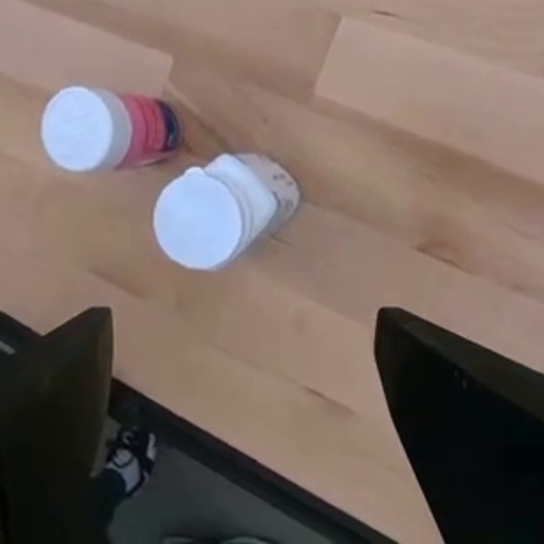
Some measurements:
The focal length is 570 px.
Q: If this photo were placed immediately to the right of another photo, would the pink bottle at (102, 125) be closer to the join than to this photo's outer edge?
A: Yes
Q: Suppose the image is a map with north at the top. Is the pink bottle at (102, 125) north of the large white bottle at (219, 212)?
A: Yes
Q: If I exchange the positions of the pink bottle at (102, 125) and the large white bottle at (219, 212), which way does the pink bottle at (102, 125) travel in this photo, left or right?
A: Right
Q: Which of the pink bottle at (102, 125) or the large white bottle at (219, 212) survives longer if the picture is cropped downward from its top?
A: The large white bottle
